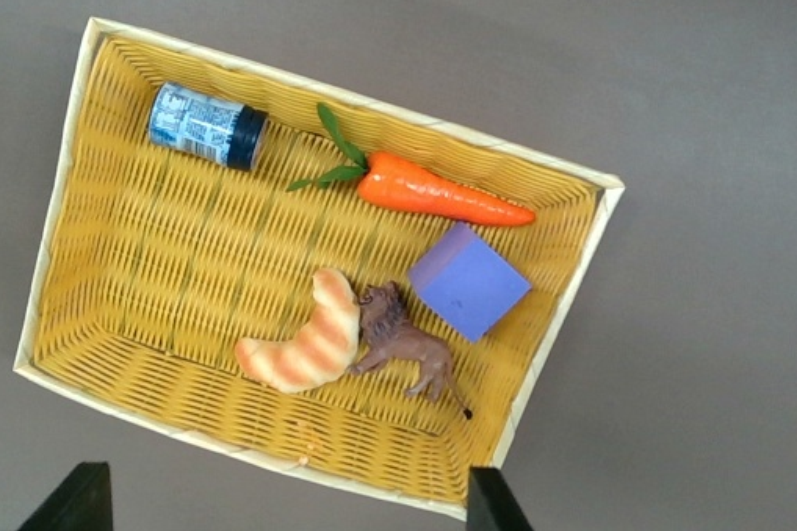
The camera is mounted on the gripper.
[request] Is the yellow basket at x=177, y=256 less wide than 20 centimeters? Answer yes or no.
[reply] No
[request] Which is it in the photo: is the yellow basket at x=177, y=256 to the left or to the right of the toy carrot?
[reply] Left
